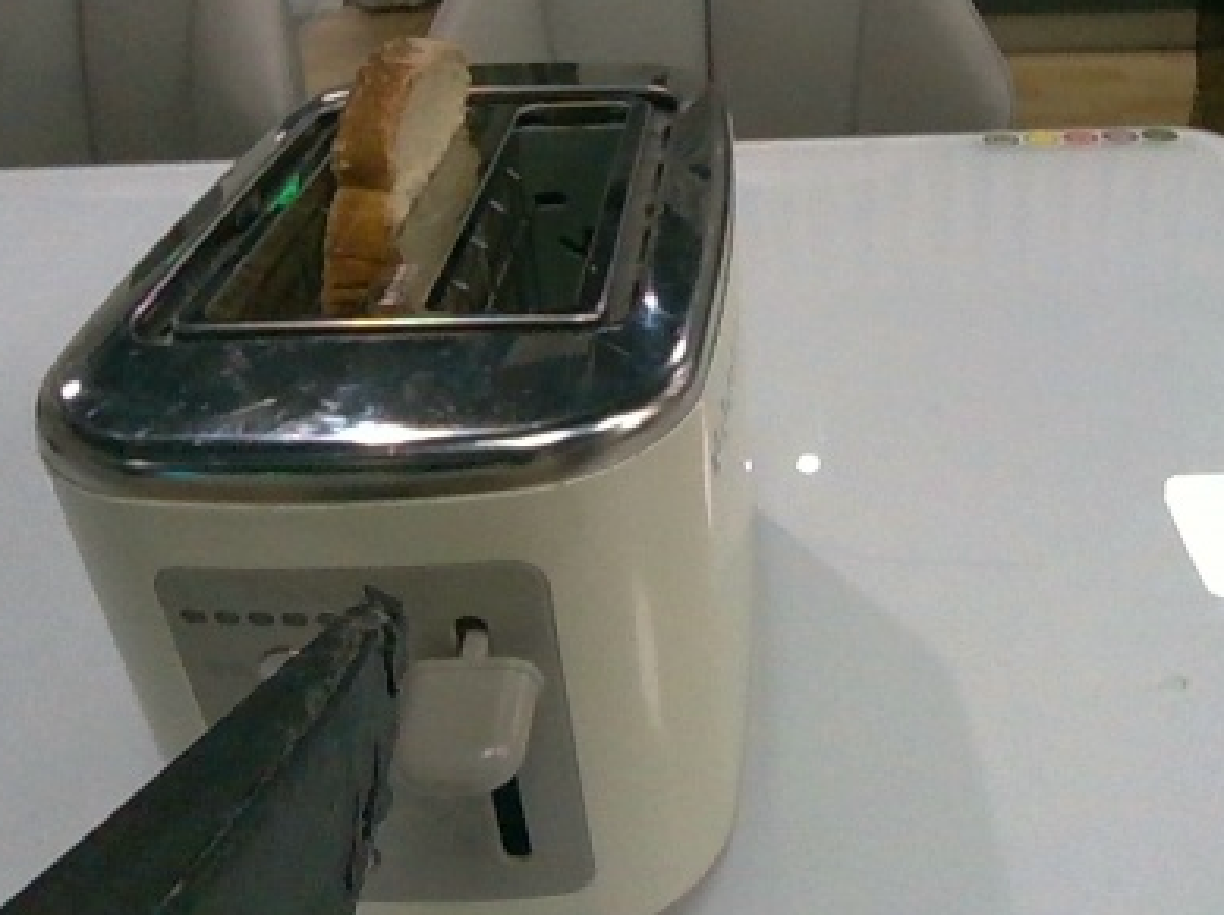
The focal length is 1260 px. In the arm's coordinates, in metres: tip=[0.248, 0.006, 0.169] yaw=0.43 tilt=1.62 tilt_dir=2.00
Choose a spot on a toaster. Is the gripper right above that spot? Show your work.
Toaster: at (413, 501)
Where the gripper would land: below the image
Gap right in the image ≈ -0.080 m
Gap up in the image ≈ 0.125 m
Image right, in the arm's axes = (cos(yaw), sin(yaw)) = (cos(0.43), sin(0.43)) = (0.909, 0.417)
Image up, in the arm's axes = (-sin(yaw), cos(yaw)) = (-0.417, 0.909)
Move = gap right × image right + gap up × image up = -0.080 × (0.909, 0.417) + 0.125 × (-0.417, 0.909) = (-0.125, 0.080) m
Goal = tip + move = (0.248, 0.006) + (-0.125, 0.080) = (0.123, 0.086) m
Distance to move = √((-0.125)² + 0.080²) = 0.148 m
Lined up (within 0.02 m)? 0.148 ≥ 0.02, so no
